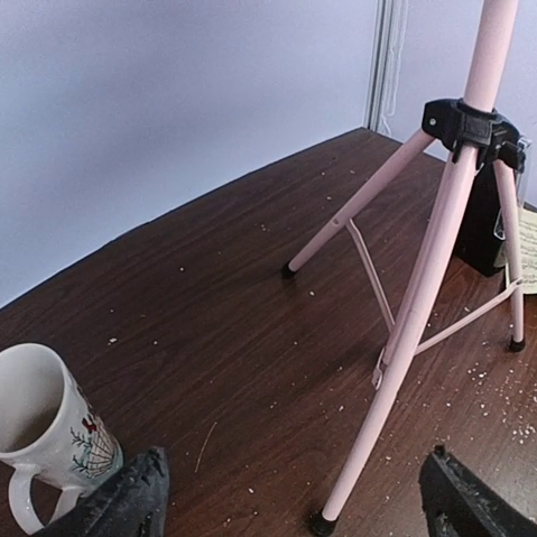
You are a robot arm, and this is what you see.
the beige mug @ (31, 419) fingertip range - 29 centimeters
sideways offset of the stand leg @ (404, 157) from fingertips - Right by 8 centimeters
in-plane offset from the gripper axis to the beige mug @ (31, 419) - Left by 23 centimeters, then down by 13 centimeters
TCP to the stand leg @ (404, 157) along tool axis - 22 centimeters
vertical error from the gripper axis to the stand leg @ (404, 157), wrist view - Up by 6 centimeters
